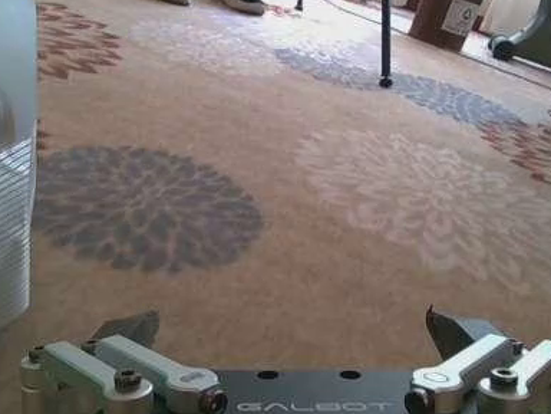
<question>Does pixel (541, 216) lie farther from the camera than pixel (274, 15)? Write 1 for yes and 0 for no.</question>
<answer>0</answer>
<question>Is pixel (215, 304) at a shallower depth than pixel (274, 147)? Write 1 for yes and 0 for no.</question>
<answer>1</answer>
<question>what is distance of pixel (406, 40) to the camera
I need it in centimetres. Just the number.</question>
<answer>202.9</answer>
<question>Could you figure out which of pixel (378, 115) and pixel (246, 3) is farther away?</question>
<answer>pixel (246, 3)</answer>
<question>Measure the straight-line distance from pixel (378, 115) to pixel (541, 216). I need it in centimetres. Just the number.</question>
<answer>36.5</answer>
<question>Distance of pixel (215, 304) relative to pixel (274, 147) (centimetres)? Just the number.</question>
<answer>37.7</answer>
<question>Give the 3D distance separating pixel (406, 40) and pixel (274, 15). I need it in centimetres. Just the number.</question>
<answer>53.8</answer>
